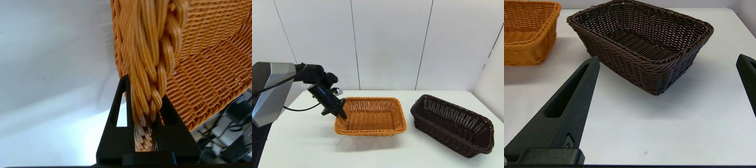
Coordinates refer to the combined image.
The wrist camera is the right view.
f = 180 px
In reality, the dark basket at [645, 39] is 19.5 cm wide.
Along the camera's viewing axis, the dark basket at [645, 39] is 51.1 cm out.
